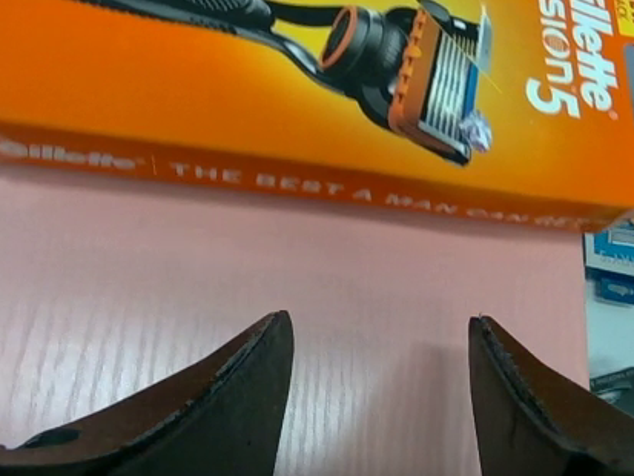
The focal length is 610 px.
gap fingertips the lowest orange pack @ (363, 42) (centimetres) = 7.5
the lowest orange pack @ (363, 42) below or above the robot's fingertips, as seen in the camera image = above
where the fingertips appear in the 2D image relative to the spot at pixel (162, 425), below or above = above
